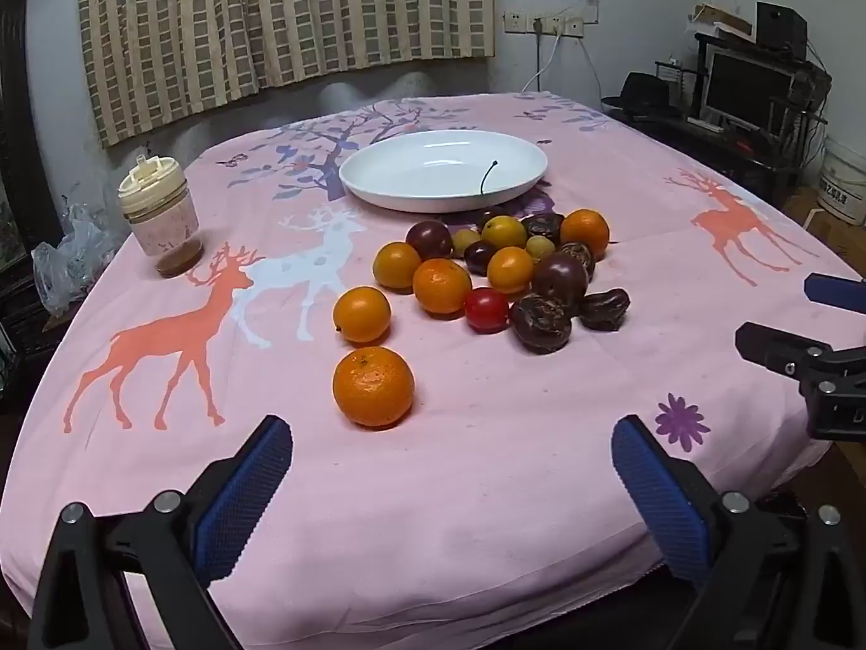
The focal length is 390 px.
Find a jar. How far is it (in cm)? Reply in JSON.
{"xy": [157, 203], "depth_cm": 30.4}
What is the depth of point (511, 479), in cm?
17.2
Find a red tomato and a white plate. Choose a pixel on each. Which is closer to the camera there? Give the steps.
Red tomato: at (485, 307), depth ≈ 25.9 cm
White plate: at (425, 172), depth ≈ 49.3 cm
Compare the depths: 25.9 < 49.3
Closer to the camera: red tomato
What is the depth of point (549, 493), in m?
0.164
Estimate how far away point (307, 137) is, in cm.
68.5
